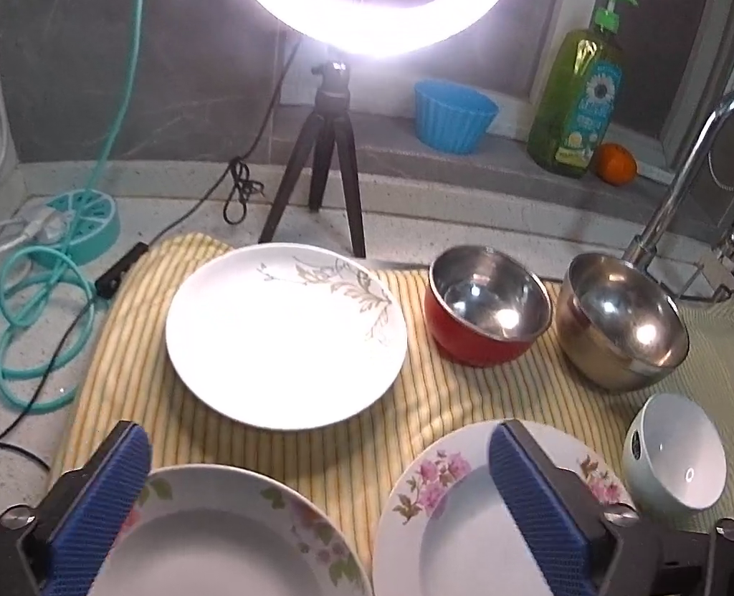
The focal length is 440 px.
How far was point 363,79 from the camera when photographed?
547 millimetres

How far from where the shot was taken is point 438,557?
23.6 cm

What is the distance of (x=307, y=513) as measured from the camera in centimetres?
22.0

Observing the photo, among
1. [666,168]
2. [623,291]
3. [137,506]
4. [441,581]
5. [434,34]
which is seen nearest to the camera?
[137,506]

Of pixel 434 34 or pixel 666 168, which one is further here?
pixel 666 168

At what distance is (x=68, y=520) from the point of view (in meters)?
0.06

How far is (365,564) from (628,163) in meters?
0.62

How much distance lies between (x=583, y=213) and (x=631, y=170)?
11.4 cm

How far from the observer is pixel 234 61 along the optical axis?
40.6cm

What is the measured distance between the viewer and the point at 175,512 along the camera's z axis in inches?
8.41

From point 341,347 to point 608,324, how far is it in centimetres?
26.5

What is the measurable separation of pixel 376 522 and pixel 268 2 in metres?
0.38

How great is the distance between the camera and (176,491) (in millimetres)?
216

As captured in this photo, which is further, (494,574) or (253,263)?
(253,263)

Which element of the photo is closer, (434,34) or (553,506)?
(553,506)

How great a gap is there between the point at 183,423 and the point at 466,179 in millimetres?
434

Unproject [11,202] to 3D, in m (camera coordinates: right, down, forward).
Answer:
(-0.448, -0.125, 0.417)

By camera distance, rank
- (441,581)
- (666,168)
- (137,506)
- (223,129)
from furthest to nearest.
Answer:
(666,168) > (223,129) > (441,581) > (137,506)

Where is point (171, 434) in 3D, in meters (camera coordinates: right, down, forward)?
(-0.129, 0.092, 0.264)

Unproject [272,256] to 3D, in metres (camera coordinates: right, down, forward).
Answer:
(-0.082, -0.036, 0.374)

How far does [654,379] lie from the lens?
1.023 feet

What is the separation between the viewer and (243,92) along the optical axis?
43.3cm

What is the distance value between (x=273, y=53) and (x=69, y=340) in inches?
13.82
